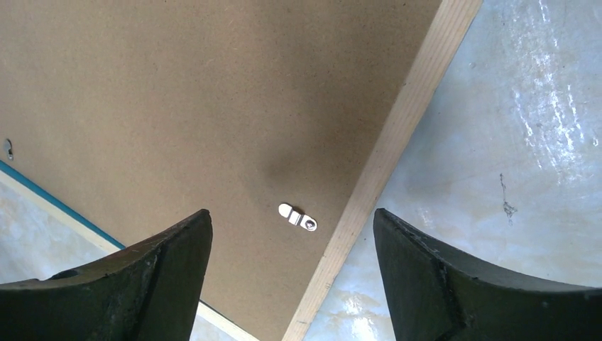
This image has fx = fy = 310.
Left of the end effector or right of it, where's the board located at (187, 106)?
Hmm, left.
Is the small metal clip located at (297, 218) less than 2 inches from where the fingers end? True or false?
True
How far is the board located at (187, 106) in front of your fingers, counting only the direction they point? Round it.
Still 3 inches.
